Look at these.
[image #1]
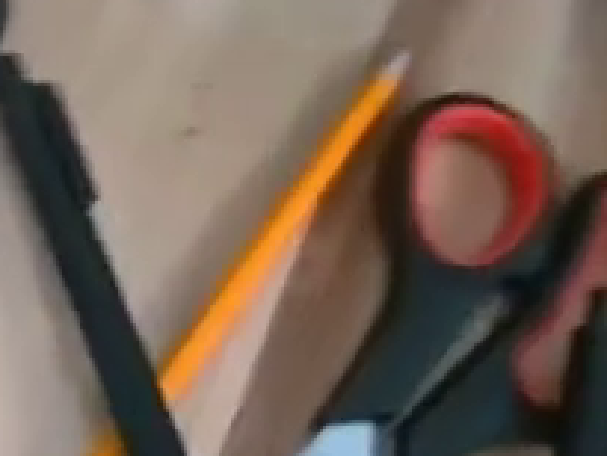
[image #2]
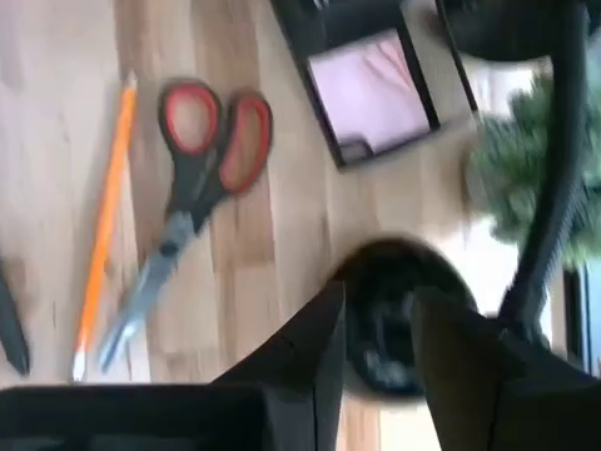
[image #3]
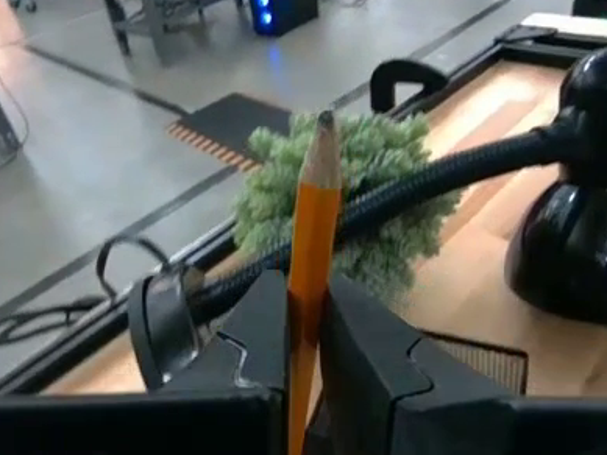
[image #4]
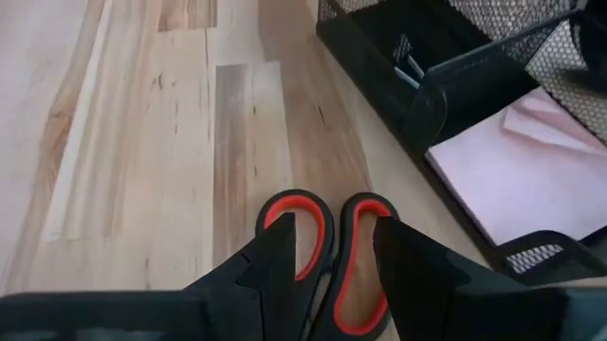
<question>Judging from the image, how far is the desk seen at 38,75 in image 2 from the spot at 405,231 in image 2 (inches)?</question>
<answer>10.2 in</answer>
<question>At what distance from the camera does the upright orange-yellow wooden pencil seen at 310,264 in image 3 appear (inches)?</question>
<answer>Around 3.6 in.</answer>
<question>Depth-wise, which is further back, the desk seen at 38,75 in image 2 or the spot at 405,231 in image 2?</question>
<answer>I think the spot at 405,231 in image 2.</answer>
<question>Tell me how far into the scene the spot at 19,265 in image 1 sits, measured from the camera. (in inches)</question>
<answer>7.1 in.</answer>
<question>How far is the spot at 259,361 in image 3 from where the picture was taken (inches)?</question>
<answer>2.7 in from the camera.</answer>
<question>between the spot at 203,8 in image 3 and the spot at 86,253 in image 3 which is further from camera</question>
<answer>The spot at 203,8 in image 3, I'd say.</answer>
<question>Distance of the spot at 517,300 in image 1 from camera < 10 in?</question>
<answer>Yep</answer>
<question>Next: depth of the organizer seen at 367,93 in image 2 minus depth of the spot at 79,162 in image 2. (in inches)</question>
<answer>The gap is 2.3 in.</answer>
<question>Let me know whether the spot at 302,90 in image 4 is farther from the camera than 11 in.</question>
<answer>Nope</answer>
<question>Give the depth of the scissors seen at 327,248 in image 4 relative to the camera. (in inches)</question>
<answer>It's about 5.7 in away.</answer>
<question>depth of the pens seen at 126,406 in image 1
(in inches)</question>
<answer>About 6.4 in.</answer>
